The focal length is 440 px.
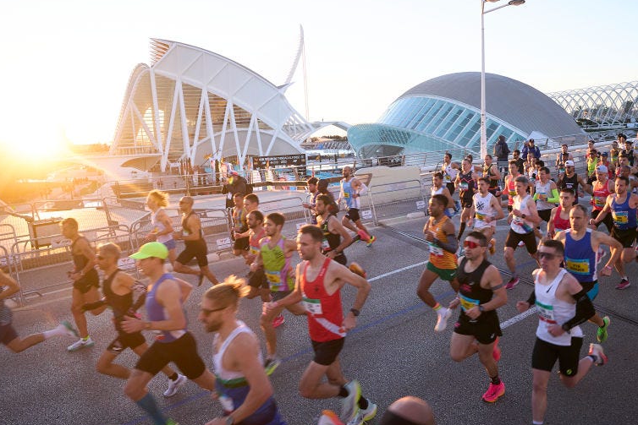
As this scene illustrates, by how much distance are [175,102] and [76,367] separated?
1667 inches

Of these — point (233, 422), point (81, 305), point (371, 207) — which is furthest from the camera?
point (371, 207)

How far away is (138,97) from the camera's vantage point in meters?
52.2

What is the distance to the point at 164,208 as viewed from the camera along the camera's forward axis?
8.17 m

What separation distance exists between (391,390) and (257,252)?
8.00 ft

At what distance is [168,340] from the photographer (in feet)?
13.6

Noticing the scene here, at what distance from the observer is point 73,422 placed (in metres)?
4.87

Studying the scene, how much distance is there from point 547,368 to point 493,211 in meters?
4.20

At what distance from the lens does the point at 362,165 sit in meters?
28.2

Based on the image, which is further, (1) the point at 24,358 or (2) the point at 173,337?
(1) the point at 24,358

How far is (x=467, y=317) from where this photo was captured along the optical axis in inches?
167

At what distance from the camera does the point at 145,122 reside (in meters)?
56.3

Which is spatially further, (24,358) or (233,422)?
(24,358)

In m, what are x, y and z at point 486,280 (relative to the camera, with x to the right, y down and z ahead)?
(1.62, 0.66, 4.13)

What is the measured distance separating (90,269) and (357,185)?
19.0ft

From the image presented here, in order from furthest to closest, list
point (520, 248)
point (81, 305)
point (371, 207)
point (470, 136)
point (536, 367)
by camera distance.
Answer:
point (470, 136) → point (371, 207) → point (520, 248) → point (81, 305) → point (536, 367)

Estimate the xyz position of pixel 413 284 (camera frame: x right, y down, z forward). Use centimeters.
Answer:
(178, 134, 817)

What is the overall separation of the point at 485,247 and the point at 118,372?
3.91 meters

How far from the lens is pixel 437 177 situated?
916 cm

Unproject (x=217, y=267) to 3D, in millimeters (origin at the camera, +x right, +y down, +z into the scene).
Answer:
(-2261, 1233, 10319)

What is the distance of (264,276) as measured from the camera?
6.24 metres

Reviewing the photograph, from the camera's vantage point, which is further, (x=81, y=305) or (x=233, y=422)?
(x=81, y=305)

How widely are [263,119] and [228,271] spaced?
1507 inches
